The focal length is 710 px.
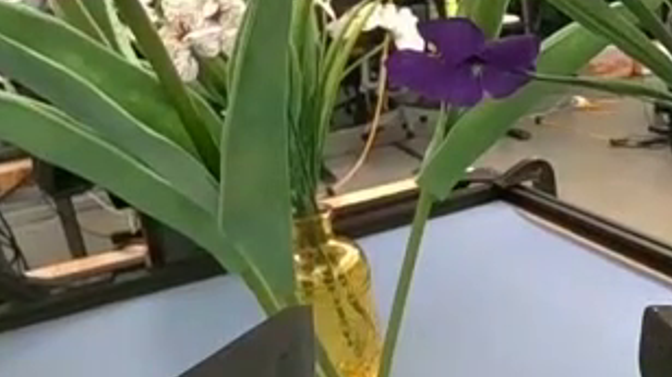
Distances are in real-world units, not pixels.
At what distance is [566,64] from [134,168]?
4.71 inches

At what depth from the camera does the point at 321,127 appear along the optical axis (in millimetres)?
439

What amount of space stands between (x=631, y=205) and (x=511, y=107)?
316.0 centimetres

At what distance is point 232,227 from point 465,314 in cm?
39.8

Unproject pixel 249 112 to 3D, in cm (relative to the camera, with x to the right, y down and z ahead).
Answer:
(-1.9, -1.7, 16.6)

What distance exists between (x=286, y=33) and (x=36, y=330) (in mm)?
609

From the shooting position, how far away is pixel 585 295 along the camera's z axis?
539 millimetres

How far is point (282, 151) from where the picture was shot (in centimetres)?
17.5

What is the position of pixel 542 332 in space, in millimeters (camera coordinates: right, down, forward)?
(150, 105, 500)

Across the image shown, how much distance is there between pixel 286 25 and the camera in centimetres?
15.8

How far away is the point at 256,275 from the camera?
0.642 ft

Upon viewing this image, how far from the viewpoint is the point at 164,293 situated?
28.27 inches

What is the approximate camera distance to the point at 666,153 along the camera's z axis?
3.745 meters

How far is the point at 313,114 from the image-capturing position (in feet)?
1.409

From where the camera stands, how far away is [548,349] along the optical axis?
0.474 meters

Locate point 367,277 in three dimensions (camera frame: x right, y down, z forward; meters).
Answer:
(0.022, 0.060, 0.475)
